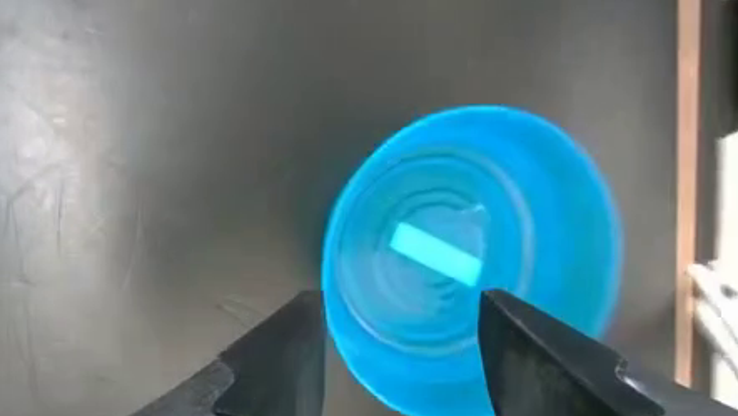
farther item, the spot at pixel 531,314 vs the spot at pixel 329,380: The spot at pixel 329,380.
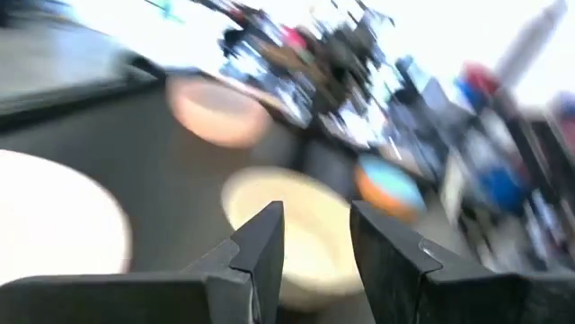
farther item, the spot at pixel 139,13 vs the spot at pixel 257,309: The spot at pixel 139,13.
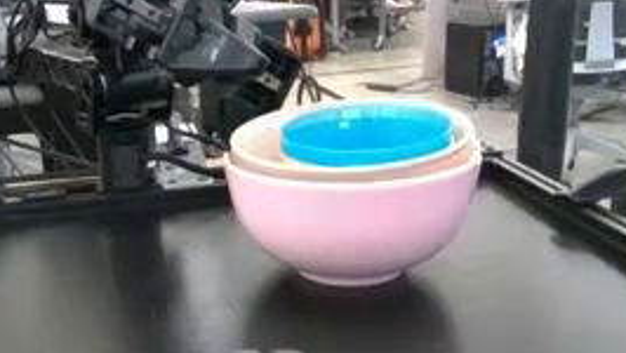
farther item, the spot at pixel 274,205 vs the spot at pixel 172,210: The spot at pixel 172,210.
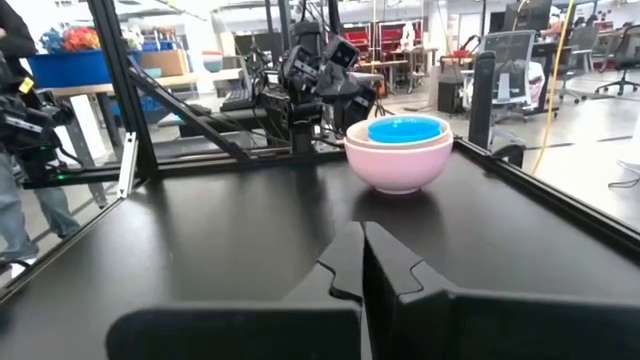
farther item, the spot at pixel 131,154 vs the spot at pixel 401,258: The spot at pixel 131,154.
